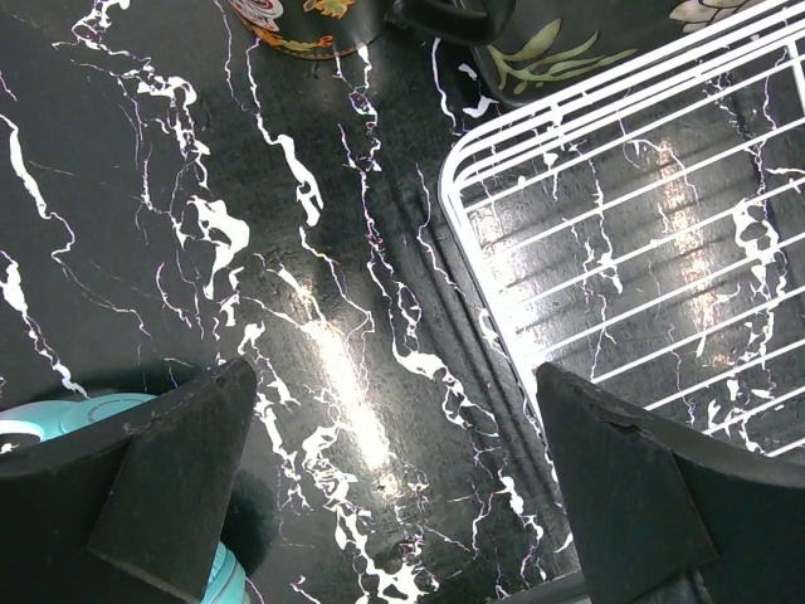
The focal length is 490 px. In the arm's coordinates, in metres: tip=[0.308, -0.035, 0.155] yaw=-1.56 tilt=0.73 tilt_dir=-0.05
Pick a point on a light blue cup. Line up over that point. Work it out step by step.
Light blue cup: pixel (45, 420)
Spot straight below the gripper: (388, 305)
Offset right in the image ≈ -0.174 m
Offset up in the image ≈ -0.053 m
Image right, in the arm's axes = (cos(yaw), sin(yaw)) = (cos(-1.56), sin(-1.56)) = (0.011, -1.000)
Image up, in the arm's axes = (-sin(yaw), cos(yaw)) = (1.000, 0.011)
Move = offset right * image right + offset up * image up = -0.174 * (0.011, -1.000) + (-0.053) * (1.000, 0.011) = (-0.055, 0.173) m
Target = tip + move = (0.308, -0.035) + (-0.055, 0.173) = (0.253, 0.138) m
Length of the move = sqrt((-0.055)^2 + 0.173^2) = 0.182 m
Lined up already (within 0.02 m)? 0.182 >= 0.02, so no
